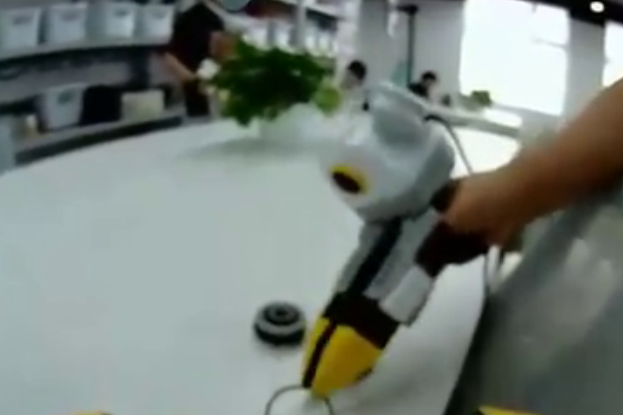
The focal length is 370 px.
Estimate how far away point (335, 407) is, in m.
0.237
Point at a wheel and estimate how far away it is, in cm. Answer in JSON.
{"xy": [280, 323], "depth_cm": 29.2}
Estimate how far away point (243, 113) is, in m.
0.932
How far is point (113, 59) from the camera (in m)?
2.360
